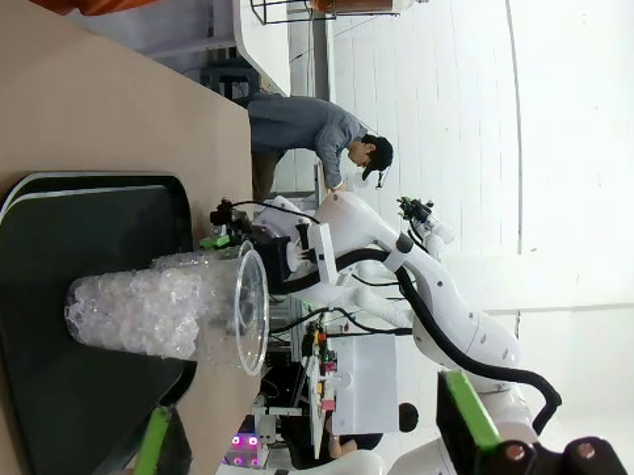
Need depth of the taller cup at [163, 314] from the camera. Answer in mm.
About 309 millimeters.
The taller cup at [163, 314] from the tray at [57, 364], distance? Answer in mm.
It's about 105 millimeters.
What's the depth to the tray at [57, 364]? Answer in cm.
Roughly 32 centimeters.
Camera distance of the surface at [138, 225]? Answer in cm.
About 46 centimeters from the camera.
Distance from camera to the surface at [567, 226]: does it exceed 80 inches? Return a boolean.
True
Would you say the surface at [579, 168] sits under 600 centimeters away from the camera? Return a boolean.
True
